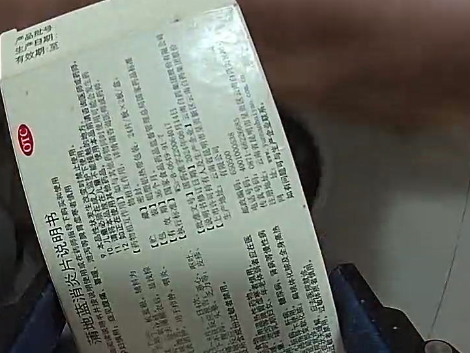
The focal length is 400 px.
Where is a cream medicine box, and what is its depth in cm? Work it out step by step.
Position in the image: (163, 200)
Endpoints: (44, 257), (300, 177)
Apparent span = sqrt((300 - 44)^2 + (257 - 177)^2) = 268 px
Actual span ≈ 7.1 cm
Distance from the camera = focal length * actual span / apparent span = 400 * 7.1 / 268 = 10.6 cm
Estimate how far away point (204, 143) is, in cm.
10.2
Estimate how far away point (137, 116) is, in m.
0.103
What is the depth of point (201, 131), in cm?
10.3
